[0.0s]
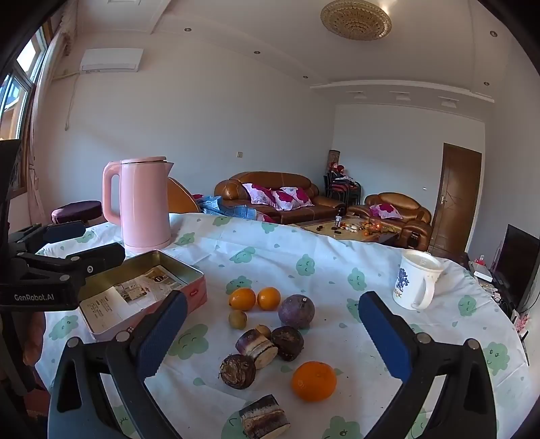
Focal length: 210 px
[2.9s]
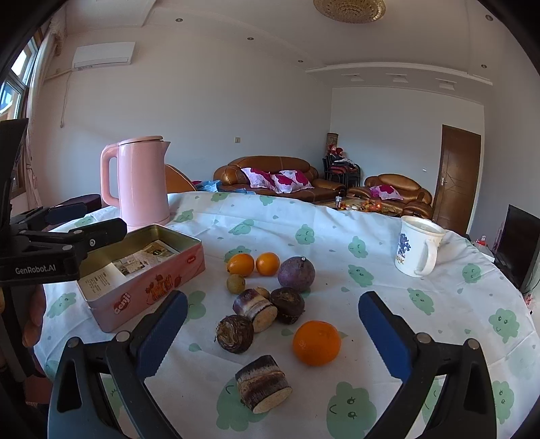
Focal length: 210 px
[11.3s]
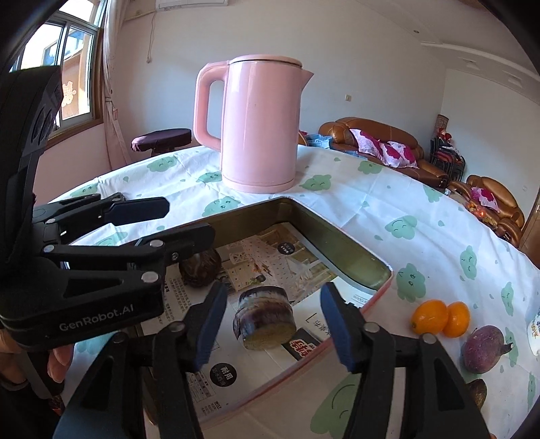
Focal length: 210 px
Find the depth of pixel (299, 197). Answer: Estimated at 33.5 centimetres.
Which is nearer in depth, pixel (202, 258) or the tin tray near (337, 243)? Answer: That's pixel (202, 258).
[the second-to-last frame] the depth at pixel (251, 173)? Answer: That's 262.5 centimetres.
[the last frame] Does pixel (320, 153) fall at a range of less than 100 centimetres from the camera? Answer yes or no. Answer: yes
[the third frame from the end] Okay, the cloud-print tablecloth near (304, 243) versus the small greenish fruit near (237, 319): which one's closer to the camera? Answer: The small greenish fruit is nearer the lens.
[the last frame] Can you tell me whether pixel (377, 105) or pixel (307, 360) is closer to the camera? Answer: The nearer one is pixel (307, 360).
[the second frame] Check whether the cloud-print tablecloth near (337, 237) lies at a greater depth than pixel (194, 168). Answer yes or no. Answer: no
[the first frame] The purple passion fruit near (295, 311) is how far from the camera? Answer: 26.3 centimetres.
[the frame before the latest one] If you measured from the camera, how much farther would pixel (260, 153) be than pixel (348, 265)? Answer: Pixel (260, 153) is farther by 290.0 centimetres.
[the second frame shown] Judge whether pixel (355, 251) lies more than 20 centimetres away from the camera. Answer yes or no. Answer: yes
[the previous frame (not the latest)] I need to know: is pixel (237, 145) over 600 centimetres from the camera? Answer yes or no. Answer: no
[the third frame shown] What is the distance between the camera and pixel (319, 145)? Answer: Estimated at 126.0 centimetres.
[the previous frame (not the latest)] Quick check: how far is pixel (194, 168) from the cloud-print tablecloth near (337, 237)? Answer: Close to 259.6 centimetres.
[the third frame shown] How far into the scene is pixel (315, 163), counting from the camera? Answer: Somewhere near 39.9 centimetres.
